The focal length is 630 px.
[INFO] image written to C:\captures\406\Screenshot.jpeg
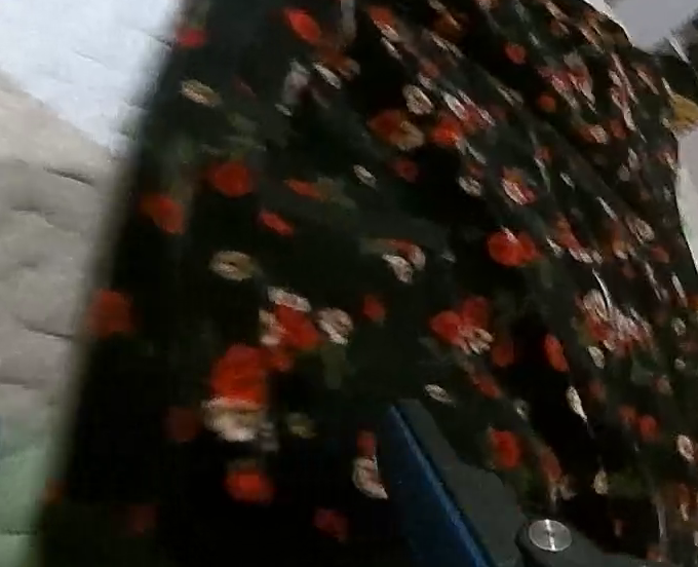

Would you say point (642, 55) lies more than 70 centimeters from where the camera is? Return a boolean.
False

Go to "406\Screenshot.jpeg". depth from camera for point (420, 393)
19.2 centimeters.

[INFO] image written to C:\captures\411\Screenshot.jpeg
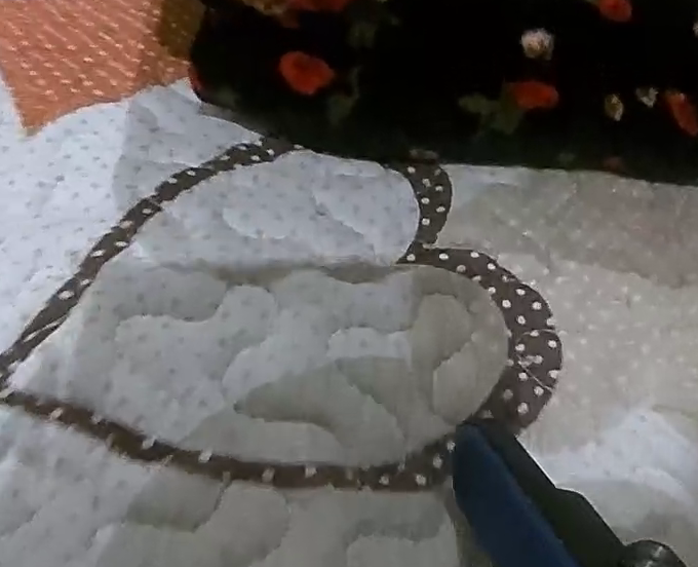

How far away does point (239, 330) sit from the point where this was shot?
13.2 centimeters.

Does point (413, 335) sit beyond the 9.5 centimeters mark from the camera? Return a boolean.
True

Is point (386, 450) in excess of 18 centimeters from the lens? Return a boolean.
False

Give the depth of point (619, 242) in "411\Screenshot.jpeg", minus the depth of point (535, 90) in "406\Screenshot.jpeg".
-19.4 centimeters.

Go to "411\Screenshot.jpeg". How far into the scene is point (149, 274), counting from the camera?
13.5 centimeters.

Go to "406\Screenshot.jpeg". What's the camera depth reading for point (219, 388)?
12.6 centimeters.

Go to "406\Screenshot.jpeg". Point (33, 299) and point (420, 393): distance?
11.5 centimeters.

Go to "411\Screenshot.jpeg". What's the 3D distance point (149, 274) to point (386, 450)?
6.4 centimeters.

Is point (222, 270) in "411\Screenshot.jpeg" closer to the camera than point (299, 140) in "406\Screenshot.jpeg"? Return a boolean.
True

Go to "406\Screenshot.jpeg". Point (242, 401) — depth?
12.8 centimeters.

